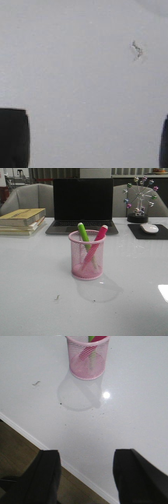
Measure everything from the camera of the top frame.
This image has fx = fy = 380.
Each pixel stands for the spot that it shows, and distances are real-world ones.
The distance separating point 64,106 and point 12,148 is roughly 23.9 cm.
Between point 12,148 and point 64,106, the one that lies farther from the camera is point 64,106.
Measured from the camera, point 57,100 is 33.9 cm away.
Going straight from point 45,126 to point 102,128 covers 4.9 cm.
